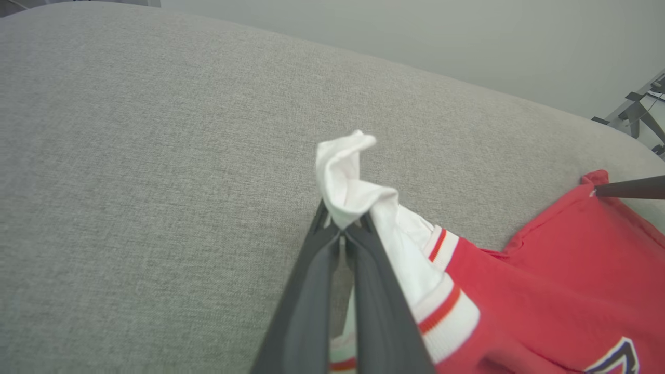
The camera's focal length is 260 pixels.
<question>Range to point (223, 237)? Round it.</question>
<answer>Point (223, 237) sits about 14 cm away.</answer>
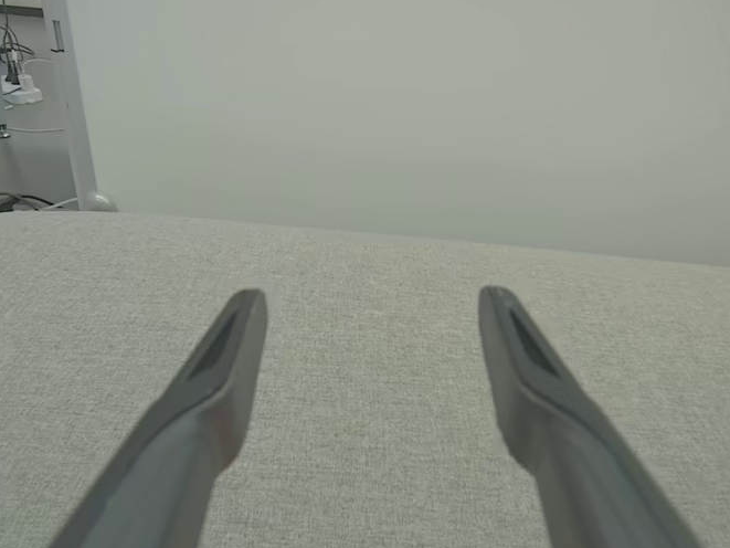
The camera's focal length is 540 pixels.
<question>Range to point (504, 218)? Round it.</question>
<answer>Point (504, 218) sits about 69 cm away.</answer>
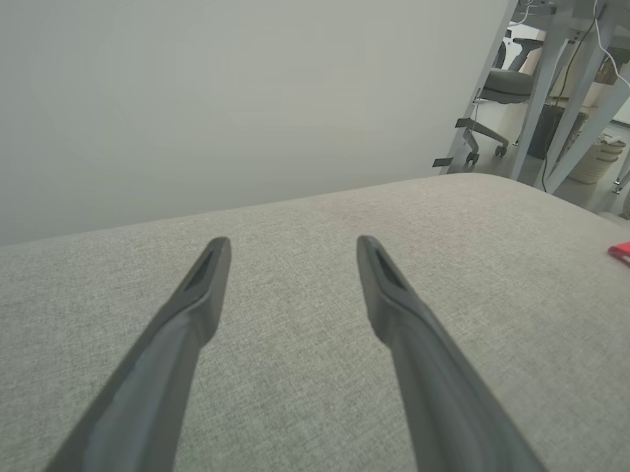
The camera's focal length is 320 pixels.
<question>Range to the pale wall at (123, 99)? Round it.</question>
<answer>The pale wall at (123, 99) sits about 36 cm away.</answer>
